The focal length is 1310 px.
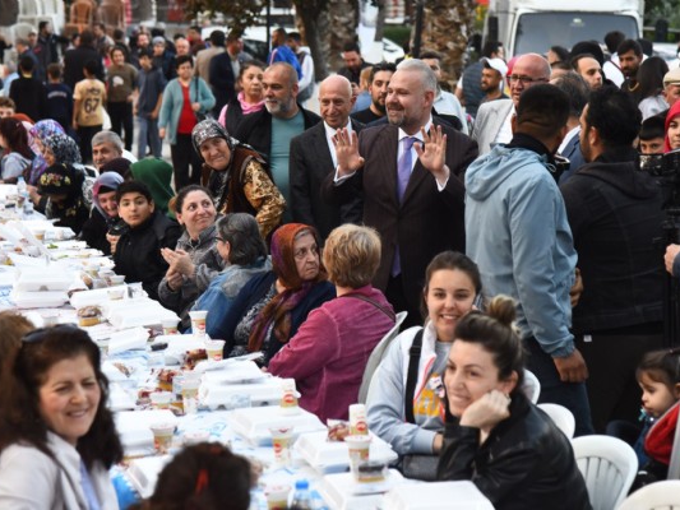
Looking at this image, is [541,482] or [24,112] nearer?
[541,482]

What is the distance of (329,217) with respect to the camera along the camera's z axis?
770 centimetres

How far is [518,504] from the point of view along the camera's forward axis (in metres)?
3.92

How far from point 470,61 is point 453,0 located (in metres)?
2.56

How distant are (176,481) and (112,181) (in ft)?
21.5

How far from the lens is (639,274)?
18.4ft

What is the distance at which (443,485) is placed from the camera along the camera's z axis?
3.70 m

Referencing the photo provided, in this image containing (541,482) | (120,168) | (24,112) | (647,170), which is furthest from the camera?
(24,112)

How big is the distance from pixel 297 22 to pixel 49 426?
23.7 meters

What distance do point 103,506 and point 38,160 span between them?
8.37 metres

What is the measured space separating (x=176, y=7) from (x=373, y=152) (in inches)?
1632

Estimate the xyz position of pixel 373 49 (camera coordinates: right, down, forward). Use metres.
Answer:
(0.81, -5.00, 31.68)

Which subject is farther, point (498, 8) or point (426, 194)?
point (498, 8)

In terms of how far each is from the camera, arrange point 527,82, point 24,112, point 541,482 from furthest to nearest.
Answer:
point 24,112 → point 527,82 → point 541,482

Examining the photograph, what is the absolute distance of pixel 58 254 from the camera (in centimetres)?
840

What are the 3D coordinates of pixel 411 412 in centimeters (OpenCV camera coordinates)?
(27, 59, 487)

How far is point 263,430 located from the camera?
460cm

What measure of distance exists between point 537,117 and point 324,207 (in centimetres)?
257

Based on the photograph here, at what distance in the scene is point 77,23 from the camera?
38958 mm

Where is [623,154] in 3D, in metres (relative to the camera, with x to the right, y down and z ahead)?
(1.25, -0.44, 5.73)

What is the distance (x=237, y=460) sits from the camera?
285 cm

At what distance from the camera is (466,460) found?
403cm

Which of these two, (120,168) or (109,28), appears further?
(109,28)
